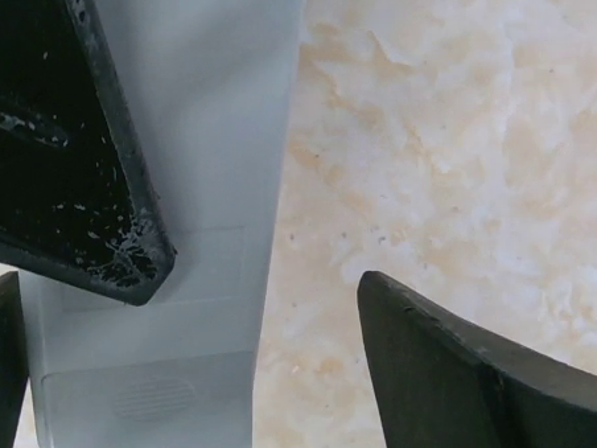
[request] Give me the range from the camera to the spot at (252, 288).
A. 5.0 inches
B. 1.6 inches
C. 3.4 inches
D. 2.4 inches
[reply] A
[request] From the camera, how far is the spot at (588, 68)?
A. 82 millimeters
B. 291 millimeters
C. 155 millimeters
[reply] B
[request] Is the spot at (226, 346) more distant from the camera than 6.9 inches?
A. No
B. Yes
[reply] A
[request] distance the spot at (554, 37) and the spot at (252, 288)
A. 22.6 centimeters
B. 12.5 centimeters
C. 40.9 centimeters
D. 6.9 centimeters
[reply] A
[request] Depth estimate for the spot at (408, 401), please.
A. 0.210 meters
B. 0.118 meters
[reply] B
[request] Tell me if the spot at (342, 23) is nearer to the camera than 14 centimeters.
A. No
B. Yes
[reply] A
